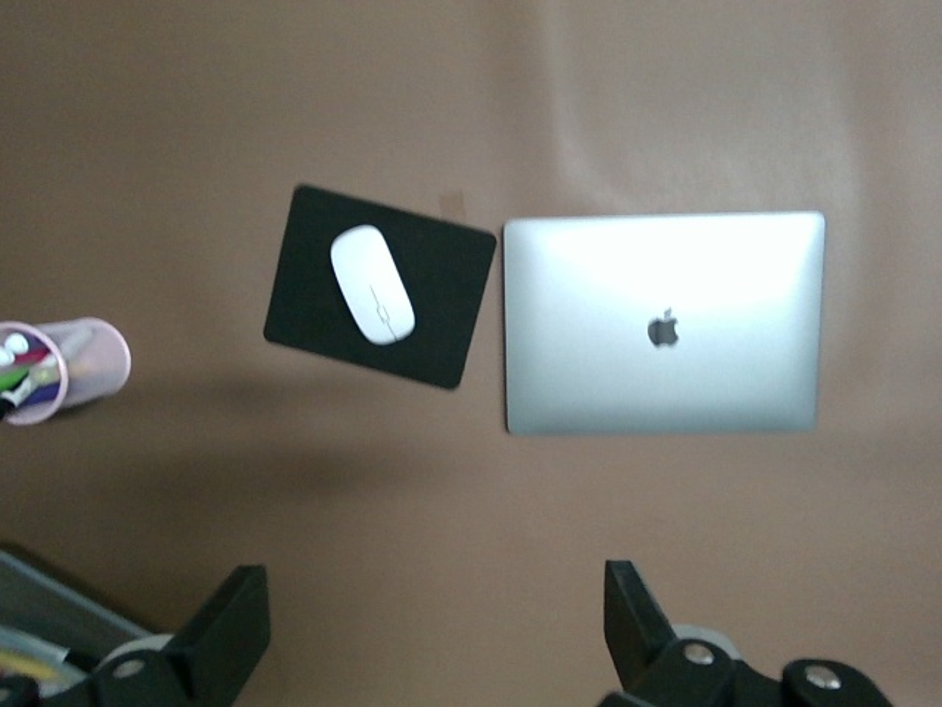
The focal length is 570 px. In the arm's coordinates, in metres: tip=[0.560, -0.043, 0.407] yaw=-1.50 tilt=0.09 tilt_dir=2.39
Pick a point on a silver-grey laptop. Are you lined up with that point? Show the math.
Silver-grey laptop: at (649, 323)
Going straight down, the gripper lands at: (491, 361)
Offset right in the image: about 0.155 m
Offset up in the image: about 0.036 m
Image right, in the arm's axes = (cos(yaw), sin(yaw)) = (cos(-1.50), sin(-1.50)) = (0.071, -0.997)
Image up, in the arm's axes = (-sin(yaw), cos(yaw)) = (0.997, 0.071)
Move = offset right * image right + offset up * image up = 0.155 * (0.071, -0.997) + 0.036 * (0.997, 0.071) = (0.047, -0.152) m
Goal = tip + move = (0.560, -0.043) + (0.047, -0.152) = (0.607, -0.195) m
Length of the move = sqrt(0.047^2 + (-0.152)^2) = 0.159 m
Lined up (within 0.02 m)? 0.159 >= 0.02, so no
